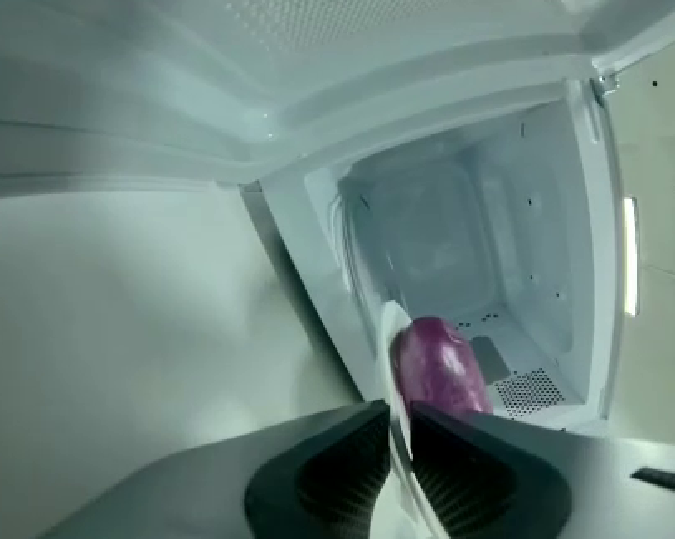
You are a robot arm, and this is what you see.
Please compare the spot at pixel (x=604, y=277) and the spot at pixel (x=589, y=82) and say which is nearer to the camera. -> The spot at pixel (x=589, y=82) is nearer.
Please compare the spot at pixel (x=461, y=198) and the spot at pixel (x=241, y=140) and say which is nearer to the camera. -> The spot at pixel (x=241, y=140) is nearer.
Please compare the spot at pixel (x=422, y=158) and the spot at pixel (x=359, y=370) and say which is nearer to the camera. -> The spot at pixel (x=359, y=370) is nearer.
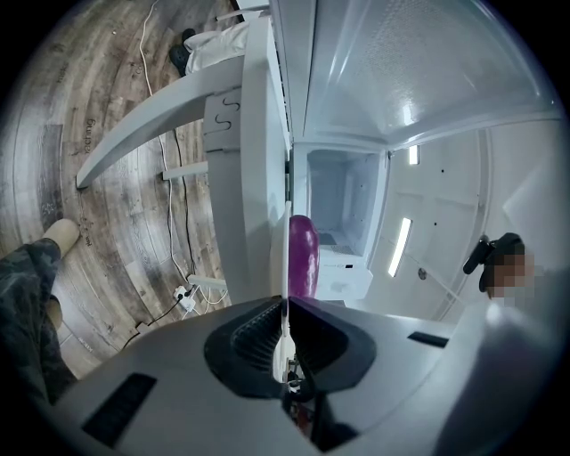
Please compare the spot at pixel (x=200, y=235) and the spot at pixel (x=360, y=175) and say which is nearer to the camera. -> The spot at pixel (x=360, y=175) is nearer.
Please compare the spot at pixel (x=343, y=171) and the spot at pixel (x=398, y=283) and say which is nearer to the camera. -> The spot at pixel (x=343, y=171) is nearer.
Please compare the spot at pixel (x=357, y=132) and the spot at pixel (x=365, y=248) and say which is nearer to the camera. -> The spot at pixel (x=357, y=132) is nearer.
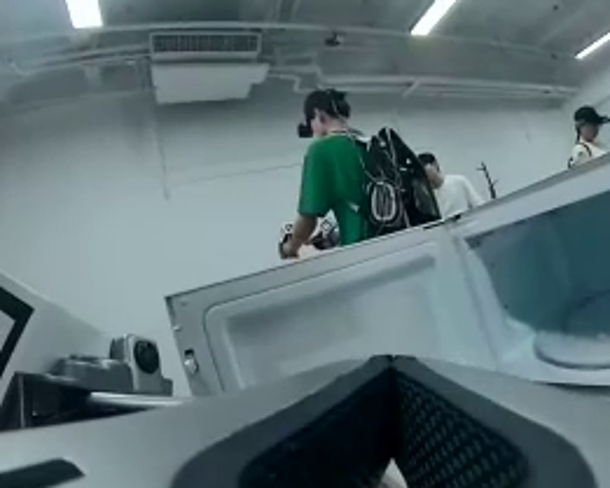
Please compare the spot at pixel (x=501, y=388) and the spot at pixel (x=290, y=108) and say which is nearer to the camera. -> The spot at pixel (x=501, y=388) is nearer.
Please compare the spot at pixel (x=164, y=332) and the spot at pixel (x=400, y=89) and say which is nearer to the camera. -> The spot at pixel (x=164, y=332) is nearer.
